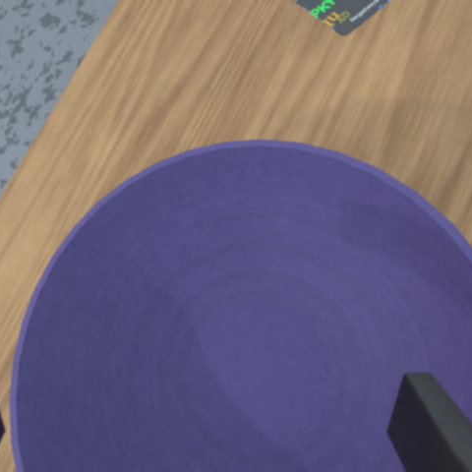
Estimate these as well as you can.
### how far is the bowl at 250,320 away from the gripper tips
121 mm

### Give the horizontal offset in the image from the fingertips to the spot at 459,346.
Right by 91 mm

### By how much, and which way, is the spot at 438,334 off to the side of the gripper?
Right by 89 mm

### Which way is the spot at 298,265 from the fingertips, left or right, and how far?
Right by 50 mm

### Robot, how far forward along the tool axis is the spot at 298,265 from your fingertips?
109 mm

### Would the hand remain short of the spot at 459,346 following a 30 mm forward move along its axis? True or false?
True

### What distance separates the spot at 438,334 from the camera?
154 mm

